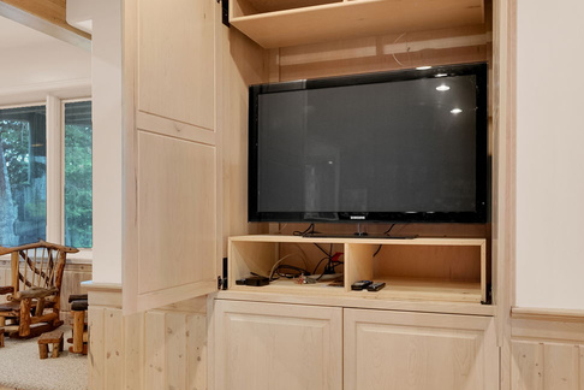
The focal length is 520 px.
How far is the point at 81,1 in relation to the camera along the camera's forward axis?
8.98 ft

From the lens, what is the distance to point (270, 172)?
240 cm

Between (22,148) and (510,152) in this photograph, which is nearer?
(510,152)

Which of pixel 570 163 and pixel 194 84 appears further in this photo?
pixel 194 84

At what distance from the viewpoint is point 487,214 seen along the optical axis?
200 centimetres

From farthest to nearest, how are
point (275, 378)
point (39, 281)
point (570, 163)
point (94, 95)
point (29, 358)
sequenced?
point (39, 281)
point (29, 358)
point (94, 95)
point (275, 378)
point (570, 163)

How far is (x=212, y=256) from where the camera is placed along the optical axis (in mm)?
2234

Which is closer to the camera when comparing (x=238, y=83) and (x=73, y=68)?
(x=238, y=83)

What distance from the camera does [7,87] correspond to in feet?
15.2

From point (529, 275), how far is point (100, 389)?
2002mm

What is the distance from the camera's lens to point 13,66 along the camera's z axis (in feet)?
15.2

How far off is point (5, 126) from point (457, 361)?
180 inches

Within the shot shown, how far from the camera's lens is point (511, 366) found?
70.3 inches

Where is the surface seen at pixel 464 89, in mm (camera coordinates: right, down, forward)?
(698, -418, 2048)

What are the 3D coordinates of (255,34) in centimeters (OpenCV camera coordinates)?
(-16, -74, 246)

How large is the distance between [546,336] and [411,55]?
1.34 m

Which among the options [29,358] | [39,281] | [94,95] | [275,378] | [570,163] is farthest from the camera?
[39,281]

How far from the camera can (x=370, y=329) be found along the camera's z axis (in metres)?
1.98

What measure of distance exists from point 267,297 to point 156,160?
72 cm

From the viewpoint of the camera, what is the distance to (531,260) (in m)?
1.83

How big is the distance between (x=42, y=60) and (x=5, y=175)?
113 cm

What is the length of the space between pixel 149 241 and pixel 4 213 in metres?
3.64

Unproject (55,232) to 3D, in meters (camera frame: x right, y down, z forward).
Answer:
(-1.95, 0.32, 4.47)
